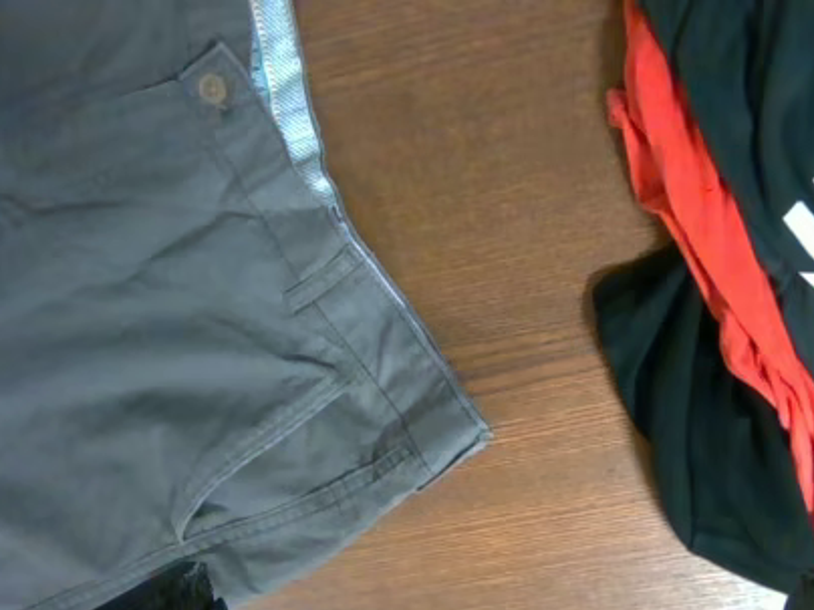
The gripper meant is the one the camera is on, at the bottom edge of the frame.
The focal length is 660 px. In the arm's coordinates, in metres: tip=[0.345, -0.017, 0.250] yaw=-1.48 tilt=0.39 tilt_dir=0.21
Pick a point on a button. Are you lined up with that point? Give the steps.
Button: at (212, 89)
Spot straight below the gripper: (524, 405)
Error right in the picture: about -0.171 m
Error up in the picture: about 0.169 m
Picture right, in the arm's axes = (cos(yaw), sin(yaw)) = (cos(-1.48), sin(-1.48)) = (0.091, -0.996)
Picture up, in the arm's axes = (-sin(yaw), cos(yaw)) = (0.996, 0.091)
Move = error right * picture right + error up * picture up = -0.171 * (0.091, -0.996) + 0.169 * (0.996, 0.091) = (0.153, 0.186) m
Goal = tip + move = (0.345, -0.017) + (0.153, 0.186) = (0.498, 0.169) m
Length of the move = sqrt(0.153^2 + 0.186^2) = 0.241 m
Lined up (within 0.02 m)? 0.241 >= 0.02, so no
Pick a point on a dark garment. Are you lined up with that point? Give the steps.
Dark garment: at (704, 419)
Spot straight below the gripper: (524, 405)
Error right in the picture: about 0.090 m
Error up in the picture: about -0.004 m
Picture right, in the arm's axes = (cos(yaw), sin(yaw)) = (cos(-1.48), sin(-1.48)) = (0.091, -0.996)
Picture up, in the arm's axes = (-sin(yaw), cos(yaw)) = (0.996, 0.091)
Move = error right * picture right + error up * picture up = 0.090 * (0.091, -0.996) + (-0.004) * (0.996, 0.091) = (0.004, -0.090) m
Goal = tip + move = (0.345, -0.017) + (0.004, -0.090) = (0.349, -0.107) m
Length of the move = sqrt(0.004^2 + (-0.090)^2) = 0.090 m
Lined up (within 0.02 m)? 0.090 >= 0.02, so no
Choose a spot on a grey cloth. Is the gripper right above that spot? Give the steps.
Grey cloth: at (164, 393)
Spot straight below the gripper: (524, 405)
Error right in the picture: about -0.199 m
Error up in the picture: about 0.004 m
Picture right, in the arm's axes = (cos(yaw), sin(yaw)) = (cos(-1.48), sin(-1.48)) = (0.091, -0.996)
Picture up, in the arm's axes = (-sin(yaw), cos(yaw)) = (0.996, 0.091)
Move = error right * picture right + error up * picture up = -0.199 * (0.091, -0.996) + 0.004 * (0.996, 0.091) = (-0.014, 0.199) m
Goal = tip + move = (0.345, -0.017) + (-0.014, 0.199) = (0.331, 0.182) m
Length of the move = sqrt((-0.014)^2 + 0.199^2) = 0.199 m
Lined up (within 0.02 m)? 0.199 >= 0.02, so no
